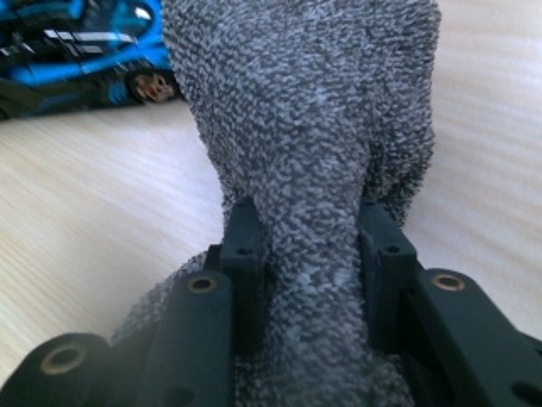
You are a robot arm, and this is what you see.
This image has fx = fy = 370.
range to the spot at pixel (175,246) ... 14 cm
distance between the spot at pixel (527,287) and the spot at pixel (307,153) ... 9 cm
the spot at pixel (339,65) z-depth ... 9 cm
